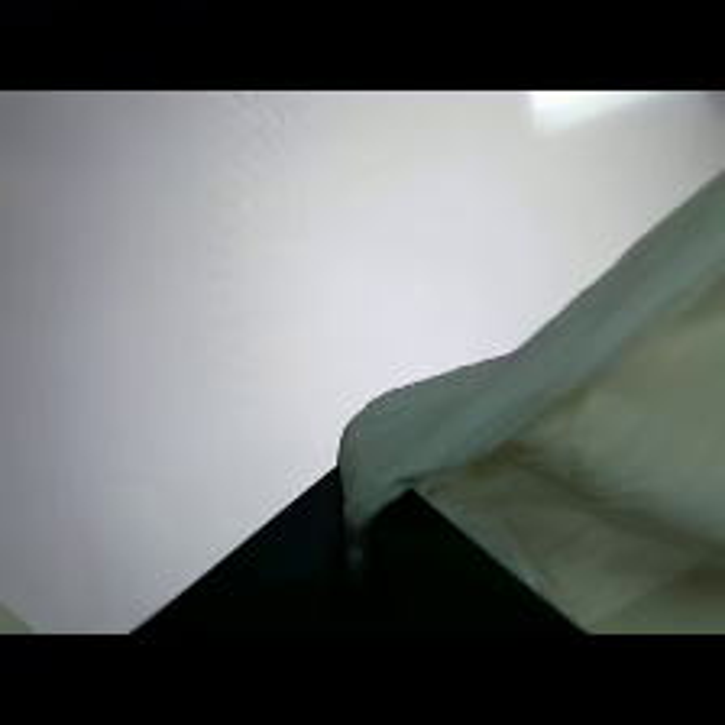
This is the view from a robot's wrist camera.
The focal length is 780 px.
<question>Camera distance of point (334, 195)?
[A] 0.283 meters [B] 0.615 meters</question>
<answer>A</answer>
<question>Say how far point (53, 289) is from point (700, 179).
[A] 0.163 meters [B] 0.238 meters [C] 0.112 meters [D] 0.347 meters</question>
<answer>B</answer>
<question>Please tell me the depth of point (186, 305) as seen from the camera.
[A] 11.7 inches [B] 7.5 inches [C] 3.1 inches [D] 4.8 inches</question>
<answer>A</answer>
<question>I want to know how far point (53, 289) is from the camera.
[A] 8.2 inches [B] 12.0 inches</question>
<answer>B</answer>
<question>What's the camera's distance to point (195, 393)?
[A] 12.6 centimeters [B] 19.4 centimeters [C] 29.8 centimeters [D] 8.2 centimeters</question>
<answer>C</answer>
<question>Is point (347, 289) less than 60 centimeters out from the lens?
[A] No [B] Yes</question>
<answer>B</answer>
